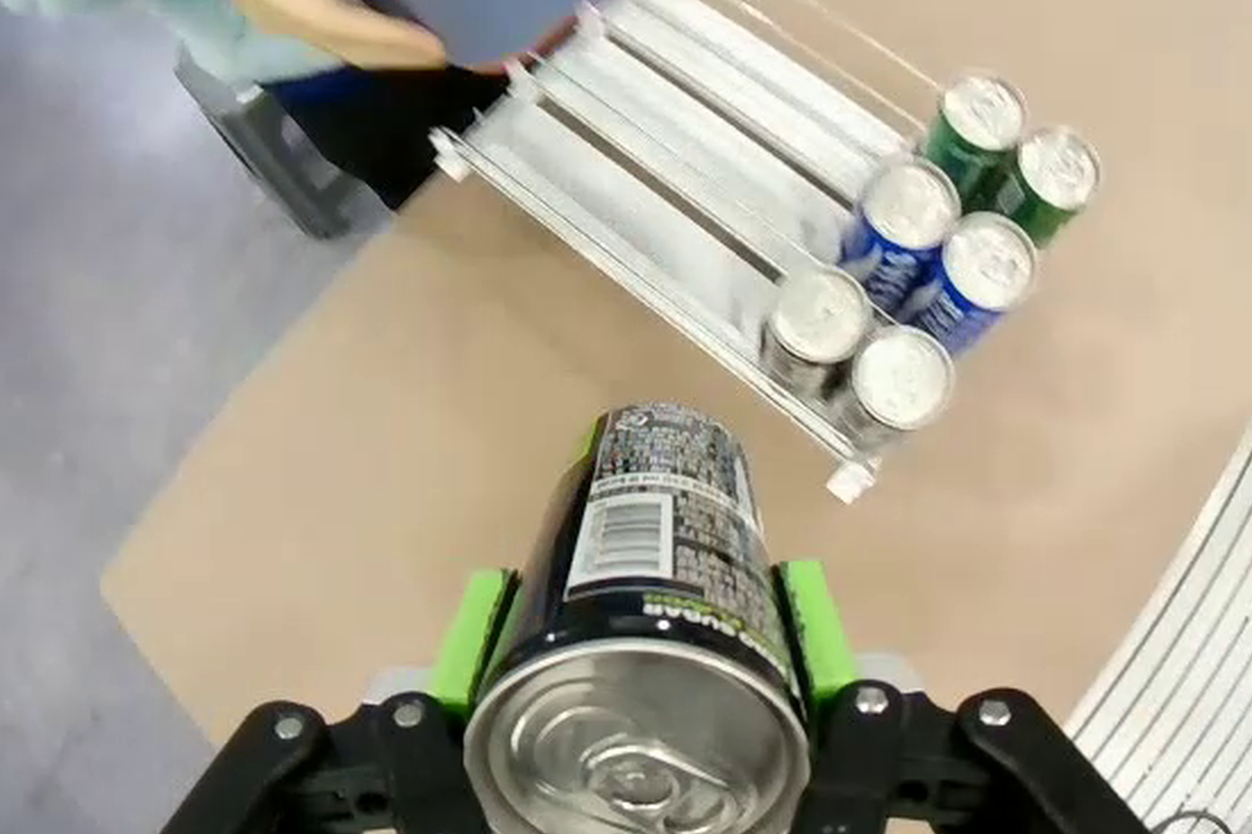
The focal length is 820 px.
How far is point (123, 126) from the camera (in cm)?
169.4
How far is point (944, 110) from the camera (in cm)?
42.0
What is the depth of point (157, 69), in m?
1.736
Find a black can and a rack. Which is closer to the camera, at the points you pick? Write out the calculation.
Black can: at (637, 730), depth ≈ 10.2 cm
Rack: at (698, 151), depth ≈ 57.2 cm
Comparison: 10.2 < 57.2
Answer: black can
